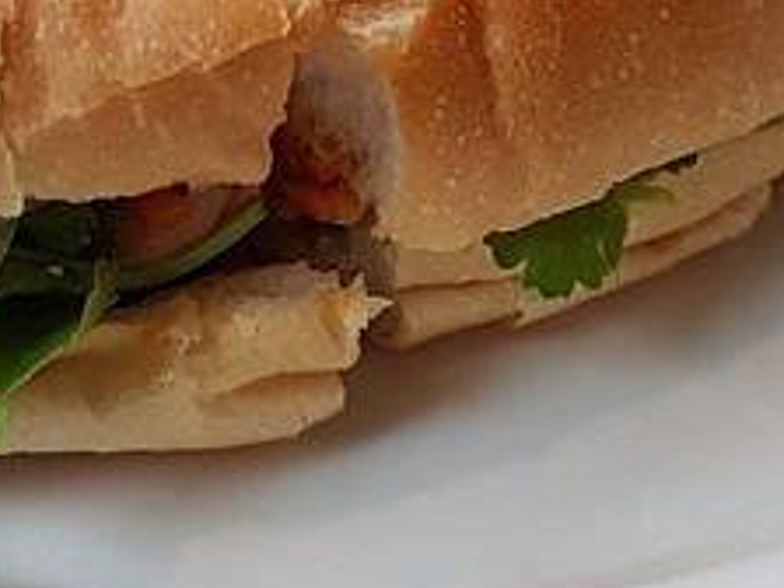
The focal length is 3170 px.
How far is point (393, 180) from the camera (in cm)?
38.0
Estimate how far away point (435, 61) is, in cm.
37.6
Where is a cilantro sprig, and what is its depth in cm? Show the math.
Location: (579, 239)
Endpoints: (519, 274), (694, 162)
Span in pixels = √((694 - 519)² + (274 - 162)²) = 208 px
Real span ≈ 2.6 cm
Depth = focal length × real span / span in pixels = 3170 × 2.6 / 208 = 39.6 cm
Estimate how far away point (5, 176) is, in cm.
35.9
